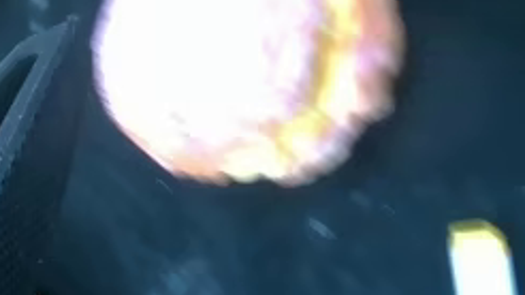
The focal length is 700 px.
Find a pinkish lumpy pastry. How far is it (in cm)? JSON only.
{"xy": [246, 35], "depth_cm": 15.5}
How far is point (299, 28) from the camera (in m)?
0.159
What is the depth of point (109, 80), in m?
0.171
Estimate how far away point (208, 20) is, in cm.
15.6
